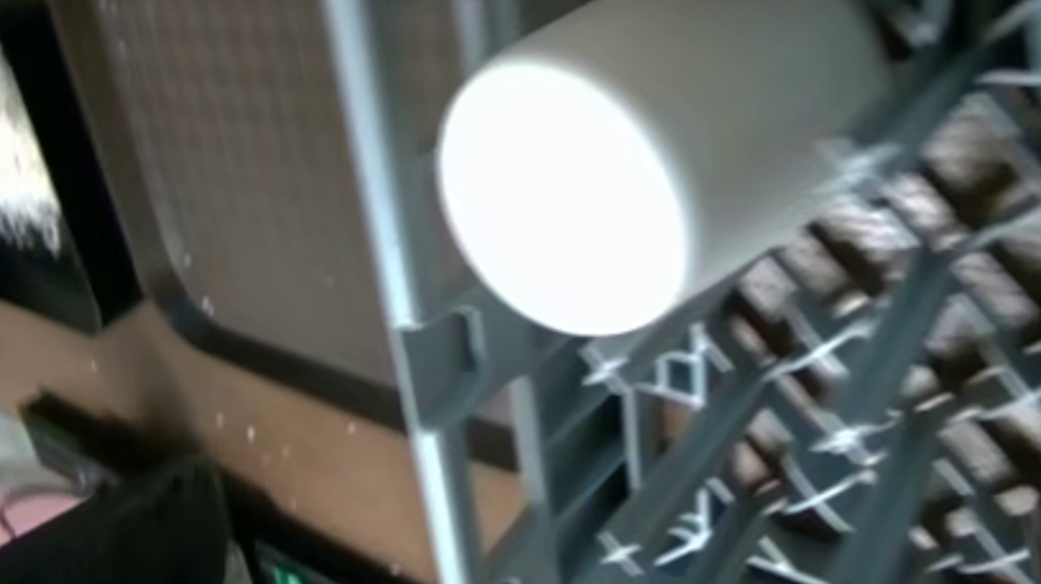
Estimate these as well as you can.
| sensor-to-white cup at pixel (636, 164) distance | 13.8 cm |
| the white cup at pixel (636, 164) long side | 10.3 cm |
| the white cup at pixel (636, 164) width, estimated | 5.8 cm |
